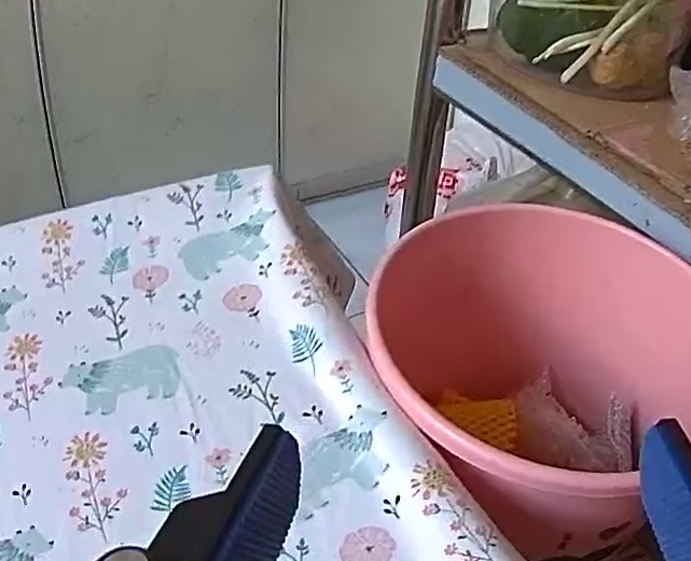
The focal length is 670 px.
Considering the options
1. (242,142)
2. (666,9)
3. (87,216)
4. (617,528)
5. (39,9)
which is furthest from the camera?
(242,142)

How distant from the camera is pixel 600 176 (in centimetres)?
48.5

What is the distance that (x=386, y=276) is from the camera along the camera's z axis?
1.244ft

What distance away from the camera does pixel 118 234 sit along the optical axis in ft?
1.342

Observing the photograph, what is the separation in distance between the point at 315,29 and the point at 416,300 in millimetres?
788

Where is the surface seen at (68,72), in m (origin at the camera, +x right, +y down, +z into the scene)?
(-0.427, -0.302, 0.907)

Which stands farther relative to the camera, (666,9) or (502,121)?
(502,121)

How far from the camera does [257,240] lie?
0.406 metres

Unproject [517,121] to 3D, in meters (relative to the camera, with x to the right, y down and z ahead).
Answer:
(0.147, -0.139, 0.551)

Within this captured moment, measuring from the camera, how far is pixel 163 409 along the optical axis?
1.035ft

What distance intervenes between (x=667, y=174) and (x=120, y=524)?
0.415m

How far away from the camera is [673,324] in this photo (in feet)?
1.328

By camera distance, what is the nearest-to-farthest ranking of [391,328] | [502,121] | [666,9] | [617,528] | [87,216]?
[617,528] → [391,328] → [87,216] → [666,9] → [502,121]

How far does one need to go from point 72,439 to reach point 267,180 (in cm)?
22.4

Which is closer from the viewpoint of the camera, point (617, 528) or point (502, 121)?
point (617, 528)

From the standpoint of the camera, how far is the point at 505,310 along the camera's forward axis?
1.542 ft

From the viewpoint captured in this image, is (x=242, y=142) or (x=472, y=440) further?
(x=242, y=142)

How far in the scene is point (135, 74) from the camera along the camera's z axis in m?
0.965

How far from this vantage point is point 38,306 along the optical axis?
0.364 metres

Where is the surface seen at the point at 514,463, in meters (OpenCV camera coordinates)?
(0.072, 0.081, 0.278)

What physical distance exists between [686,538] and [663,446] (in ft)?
0.063

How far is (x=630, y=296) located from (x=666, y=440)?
358 mm

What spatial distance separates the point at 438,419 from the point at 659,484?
19.6 cm
